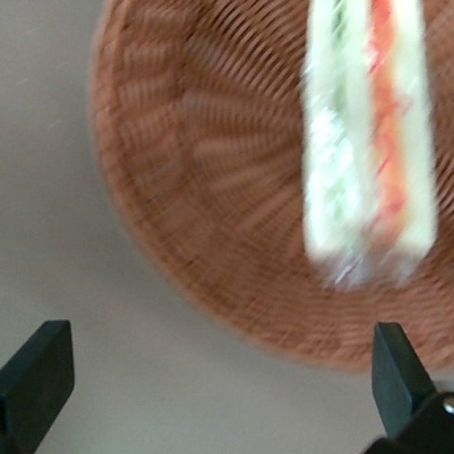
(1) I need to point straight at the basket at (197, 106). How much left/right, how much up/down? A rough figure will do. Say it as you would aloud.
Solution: left three centimetres / up six centimetres
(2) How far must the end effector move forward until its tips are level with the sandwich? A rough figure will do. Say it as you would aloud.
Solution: six centimetres
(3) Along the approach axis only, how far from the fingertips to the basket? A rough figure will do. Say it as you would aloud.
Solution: seventeen centimetres
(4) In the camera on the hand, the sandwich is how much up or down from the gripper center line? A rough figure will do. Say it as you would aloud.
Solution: up six centimetres
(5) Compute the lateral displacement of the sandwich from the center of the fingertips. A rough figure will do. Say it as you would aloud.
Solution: right six centimetres
